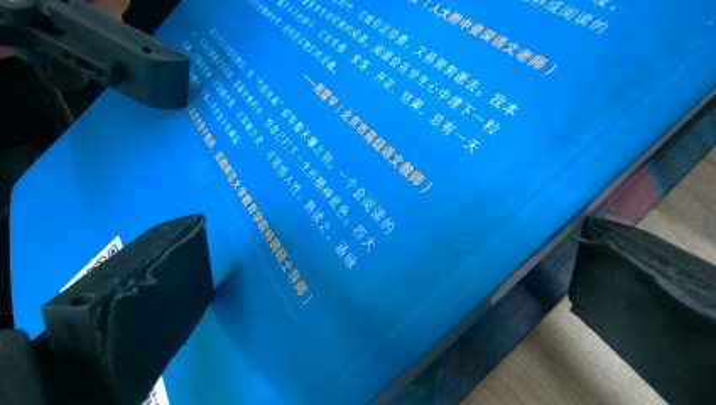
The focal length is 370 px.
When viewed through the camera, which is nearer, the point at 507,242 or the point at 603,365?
the point at 507,242

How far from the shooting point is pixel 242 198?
0.337 feet

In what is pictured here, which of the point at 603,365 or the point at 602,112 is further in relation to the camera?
the point at 603,365

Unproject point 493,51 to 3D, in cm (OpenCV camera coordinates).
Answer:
(3.2, -3.5, 8.6)

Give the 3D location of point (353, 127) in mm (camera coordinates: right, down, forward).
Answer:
(-1, -19, 95)

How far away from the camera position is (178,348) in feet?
0.233

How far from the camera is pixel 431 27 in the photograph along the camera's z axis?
0.095 metres

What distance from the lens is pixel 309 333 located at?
0.230ft

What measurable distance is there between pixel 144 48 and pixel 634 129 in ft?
0.430

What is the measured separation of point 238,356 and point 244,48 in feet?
0.336

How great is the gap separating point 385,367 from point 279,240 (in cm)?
4.2

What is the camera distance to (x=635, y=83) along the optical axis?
7.1cm

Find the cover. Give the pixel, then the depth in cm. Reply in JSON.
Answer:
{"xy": [355, 169], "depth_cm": 8.9}

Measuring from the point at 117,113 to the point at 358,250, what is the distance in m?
0.135

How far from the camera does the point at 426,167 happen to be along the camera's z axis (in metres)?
0.081

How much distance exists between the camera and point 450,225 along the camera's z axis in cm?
7.4

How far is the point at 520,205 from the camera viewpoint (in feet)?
0.234

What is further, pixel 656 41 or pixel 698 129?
pixel 698 129
